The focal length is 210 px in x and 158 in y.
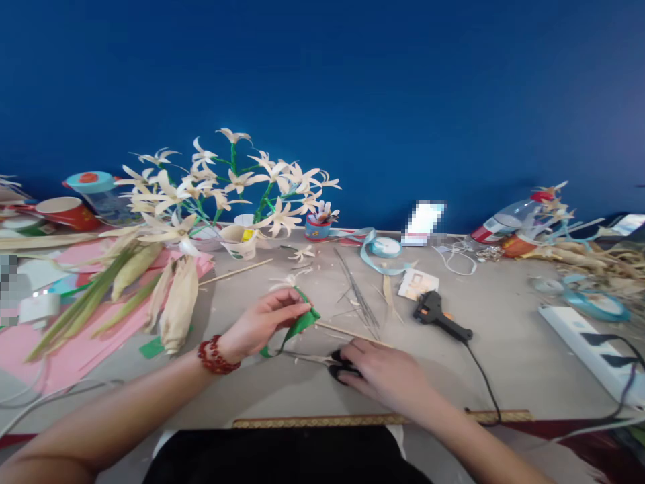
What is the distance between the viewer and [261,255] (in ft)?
1.63

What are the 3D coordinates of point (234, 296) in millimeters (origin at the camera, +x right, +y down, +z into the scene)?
(-175, 143, 414)

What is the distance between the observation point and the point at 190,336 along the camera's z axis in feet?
1.14

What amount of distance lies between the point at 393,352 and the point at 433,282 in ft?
0.83

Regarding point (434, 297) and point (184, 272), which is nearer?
point (184, 272)

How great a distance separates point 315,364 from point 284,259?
26.7 centimetres

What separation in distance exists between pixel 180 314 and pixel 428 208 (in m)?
0.59

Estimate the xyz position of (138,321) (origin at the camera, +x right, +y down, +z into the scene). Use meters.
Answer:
(-0.317, 0.183, 0.353)

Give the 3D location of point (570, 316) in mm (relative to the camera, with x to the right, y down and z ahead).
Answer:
(507, 200, 452)

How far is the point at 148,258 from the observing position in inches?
16.99

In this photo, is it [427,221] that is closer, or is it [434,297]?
[434,297]

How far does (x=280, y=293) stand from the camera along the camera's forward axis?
12.05 inches

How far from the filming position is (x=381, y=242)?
1.786ft

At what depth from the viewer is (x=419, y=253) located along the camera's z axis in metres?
0.57

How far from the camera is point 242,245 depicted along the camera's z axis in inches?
17.05

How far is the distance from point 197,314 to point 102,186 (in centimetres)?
36.5

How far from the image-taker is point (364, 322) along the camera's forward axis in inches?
16.11

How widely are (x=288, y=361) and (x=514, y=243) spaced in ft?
2.15

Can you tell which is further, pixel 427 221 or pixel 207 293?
pixel 427 221

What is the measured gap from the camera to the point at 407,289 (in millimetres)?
470

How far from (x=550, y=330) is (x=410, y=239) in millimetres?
360

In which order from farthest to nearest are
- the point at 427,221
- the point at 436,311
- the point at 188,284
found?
the point at 427,221, the point at 436,311, the point at 188,284

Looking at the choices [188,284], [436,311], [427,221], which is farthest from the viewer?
[427,221]
